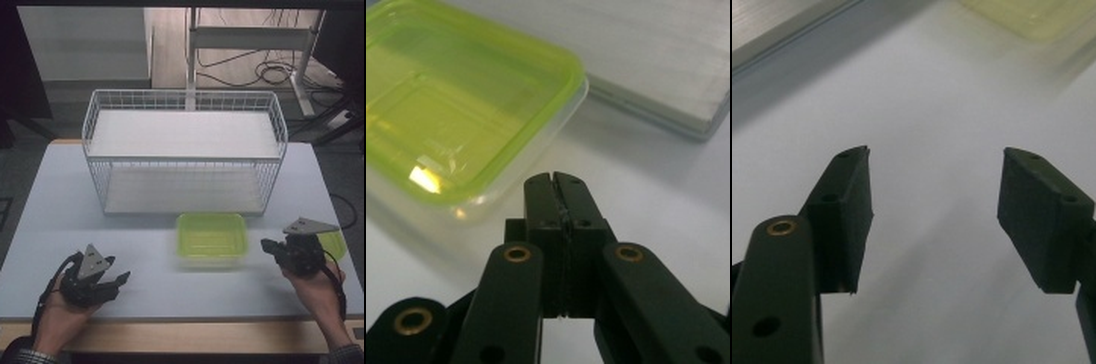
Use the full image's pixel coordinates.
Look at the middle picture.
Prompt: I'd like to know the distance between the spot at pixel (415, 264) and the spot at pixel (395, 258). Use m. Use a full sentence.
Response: distance from the spot at pixel (415, 264) to the spot at pixel (395, 258) is roughly 0.012 metres

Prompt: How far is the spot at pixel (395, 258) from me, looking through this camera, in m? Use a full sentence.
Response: Along the camera's viewing axis, the spot at pixel (395, 258) is 0.164 metres out.

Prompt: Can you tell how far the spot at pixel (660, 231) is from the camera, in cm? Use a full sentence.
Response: Relative to the camera, the spot at pixel (660, 231) sits at a depth of 17.3 centimetres.

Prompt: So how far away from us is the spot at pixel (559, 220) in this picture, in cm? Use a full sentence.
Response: Seen from the camera, the spot at pixel (559, 220) lies at a depth of 8.6 centimetres.

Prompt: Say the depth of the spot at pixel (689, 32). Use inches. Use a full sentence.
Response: The spot at pixel (689, 32) has a depth from the camera of 9.5 inches.

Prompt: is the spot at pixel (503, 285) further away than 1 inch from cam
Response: yep

